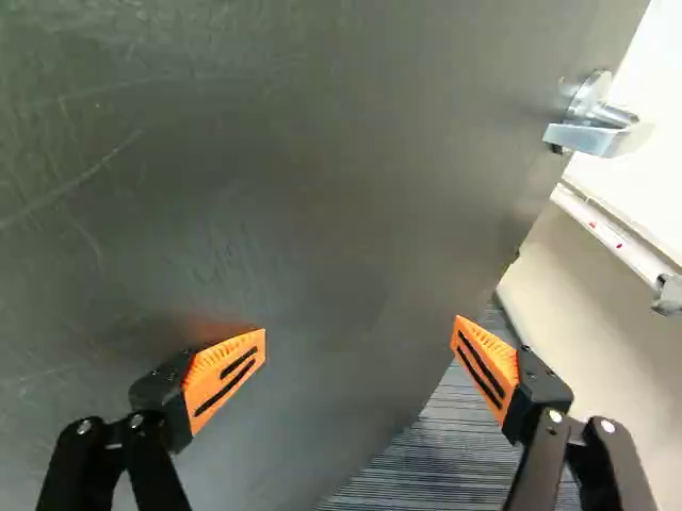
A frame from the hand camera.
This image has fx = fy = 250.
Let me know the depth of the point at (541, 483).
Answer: Maybe 0.078 metres.
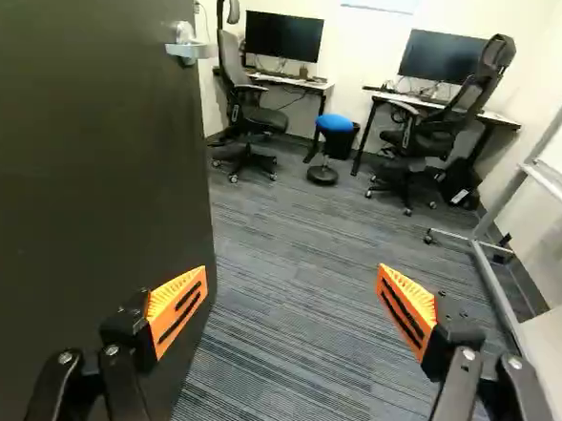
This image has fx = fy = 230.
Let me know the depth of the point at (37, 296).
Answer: Maybe 0.262 metres.
